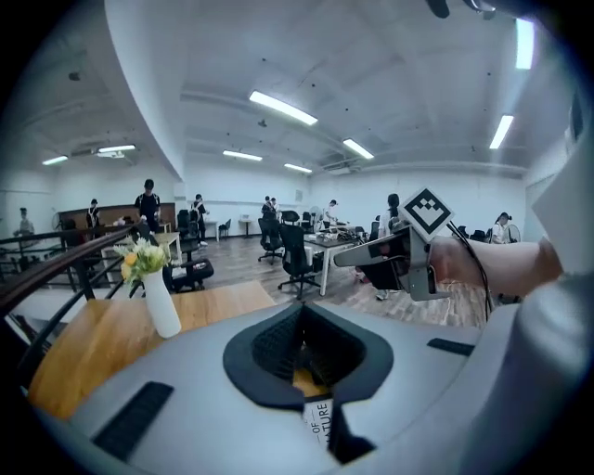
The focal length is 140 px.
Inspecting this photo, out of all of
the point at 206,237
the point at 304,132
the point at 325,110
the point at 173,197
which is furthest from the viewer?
the point at 206,237

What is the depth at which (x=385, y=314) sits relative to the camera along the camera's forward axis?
61.74 inches

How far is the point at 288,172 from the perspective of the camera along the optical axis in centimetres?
636.0

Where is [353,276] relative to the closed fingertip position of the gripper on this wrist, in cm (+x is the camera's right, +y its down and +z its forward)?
(113.2, 78.6, 259.6)

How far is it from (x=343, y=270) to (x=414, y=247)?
305.4 cm

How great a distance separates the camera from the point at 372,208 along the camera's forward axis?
484.0 centimetres

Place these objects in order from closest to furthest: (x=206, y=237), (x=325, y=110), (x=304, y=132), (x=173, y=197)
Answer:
(x=325, y=110)
(x=304, y=132)
(x=173, y=197)
(x=206, y=237)

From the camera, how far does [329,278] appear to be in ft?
8.416

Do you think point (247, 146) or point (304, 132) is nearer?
point (304, 132)

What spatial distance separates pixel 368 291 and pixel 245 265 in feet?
8.286

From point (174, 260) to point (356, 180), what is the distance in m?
6.414

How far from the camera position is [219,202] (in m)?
5.090

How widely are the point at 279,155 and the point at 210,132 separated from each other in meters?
2.608

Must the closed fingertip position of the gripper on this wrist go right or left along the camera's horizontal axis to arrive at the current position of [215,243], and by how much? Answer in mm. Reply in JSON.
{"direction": "left", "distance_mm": 2939}

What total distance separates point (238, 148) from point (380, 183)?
5256 mm

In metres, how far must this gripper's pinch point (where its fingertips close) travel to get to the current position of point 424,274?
0.164

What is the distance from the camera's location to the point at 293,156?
526.4cm

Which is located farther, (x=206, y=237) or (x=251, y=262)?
(x=206, y=237)

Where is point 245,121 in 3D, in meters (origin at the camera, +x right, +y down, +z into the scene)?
(-1.409, -3.091, 3.017)

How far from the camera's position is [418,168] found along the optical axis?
3.522 metres

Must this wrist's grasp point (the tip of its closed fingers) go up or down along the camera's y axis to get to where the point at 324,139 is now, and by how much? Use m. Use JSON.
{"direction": "up", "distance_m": 3.057}

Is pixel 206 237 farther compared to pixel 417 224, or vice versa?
pixel 206 237

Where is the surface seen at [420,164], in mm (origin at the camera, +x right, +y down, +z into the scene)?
(3586, -2066, 3026)

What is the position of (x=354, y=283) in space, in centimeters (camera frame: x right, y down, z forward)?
(103.5, 88.7, 239.4)

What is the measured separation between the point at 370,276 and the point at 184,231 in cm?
567.1

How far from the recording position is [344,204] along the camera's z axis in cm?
563.6

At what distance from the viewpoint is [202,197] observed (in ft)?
15.273
